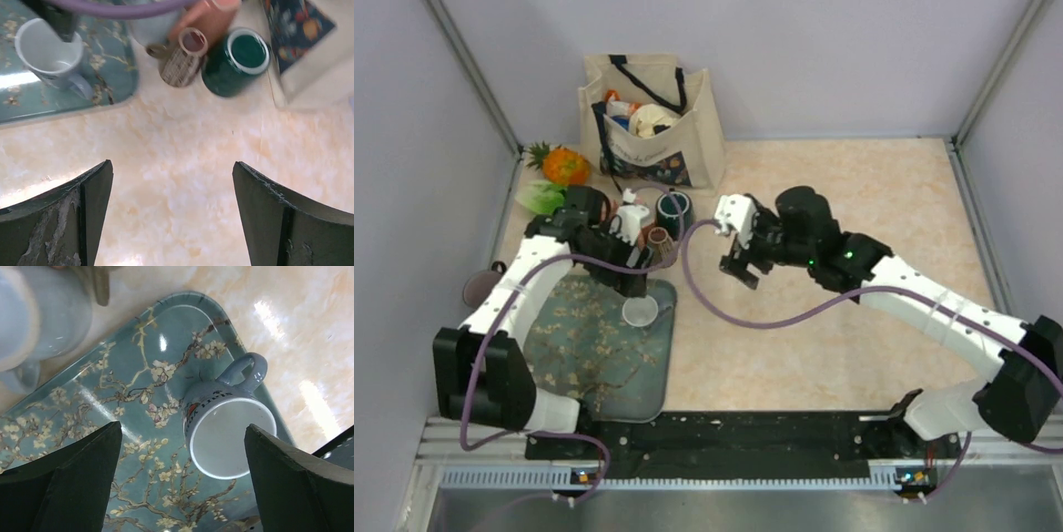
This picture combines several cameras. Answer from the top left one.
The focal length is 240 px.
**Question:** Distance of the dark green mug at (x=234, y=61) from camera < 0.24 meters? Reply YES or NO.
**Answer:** NO

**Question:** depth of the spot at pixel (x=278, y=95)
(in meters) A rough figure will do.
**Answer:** 0.45 meters

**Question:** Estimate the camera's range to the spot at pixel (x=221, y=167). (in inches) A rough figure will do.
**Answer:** 16 inches

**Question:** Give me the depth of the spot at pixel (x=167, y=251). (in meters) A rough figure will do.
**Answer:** 0.35 meters

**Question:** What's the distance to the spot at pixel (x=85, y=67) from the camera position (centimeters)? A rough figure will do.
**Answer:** 37 centimeters

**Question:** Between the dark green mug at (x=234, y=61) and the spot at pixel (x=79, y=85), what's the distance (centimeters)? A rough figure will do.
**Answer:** 22 centimeters

